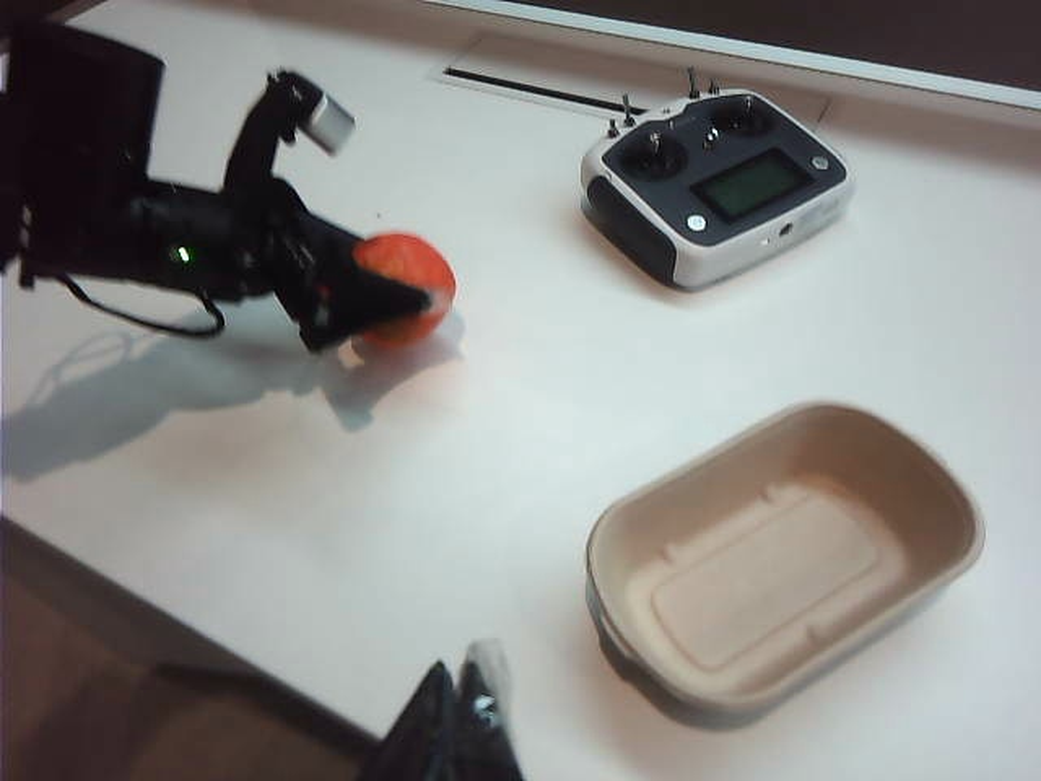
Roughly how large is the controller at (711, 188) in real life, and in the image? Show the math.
Real span ≈ 15.9 cm
Opposite edges: (623, 122), (788, 246)
Span in the image = √((788 - 623)² + (246 - 122)²) = 206 px
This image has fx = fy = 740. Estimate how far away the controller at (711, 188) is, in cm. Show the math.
Distance from the camera = focal length · real span / span in the image = 740 · 15.9 / 206 = 57.1 cm
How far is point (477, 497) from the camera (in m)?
0.432
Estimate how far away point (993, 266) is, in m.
0.533
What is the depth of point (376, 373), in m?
0.501
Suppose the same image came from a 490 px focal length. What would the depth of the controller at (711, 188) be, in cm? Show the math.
Distance from the camera = focal length · real span / span in the image = 490 · 15.9 / 206 = 37.8 cm
